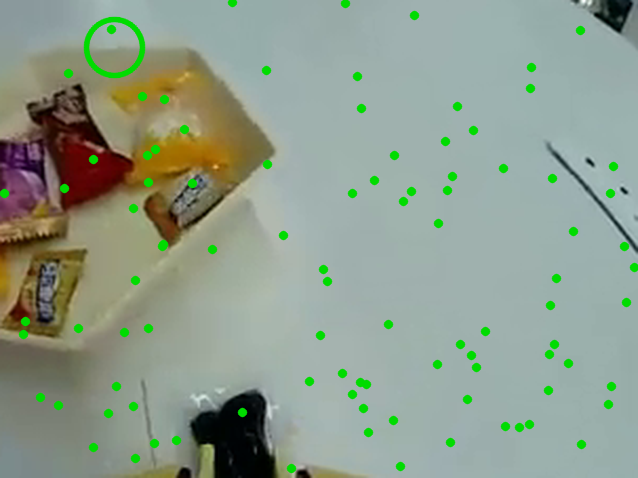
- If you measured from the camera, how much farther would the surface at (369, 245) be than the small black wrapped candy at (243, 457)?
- Roughly 7.9 cm
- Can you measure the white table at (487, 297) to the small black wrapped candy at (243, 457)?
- Roughly 13.1 cm
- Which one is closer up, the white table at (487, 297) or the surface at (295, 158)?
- The white table at (487, 297)
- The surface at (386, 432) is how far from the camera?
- Roughly 15.0 cm
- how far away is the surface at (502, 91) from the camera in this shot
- Roughly 33.7 cm
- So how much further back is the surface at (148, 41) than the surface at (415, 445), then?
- Roughly 16.8 cm
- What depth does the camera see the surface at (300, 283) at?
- Roughly 18.6 cm
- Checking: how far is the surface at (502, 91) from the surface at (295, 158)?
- Roughly 21.1 cm
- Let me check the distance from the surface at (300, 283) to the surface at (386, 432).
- Roughly 7.1 cm
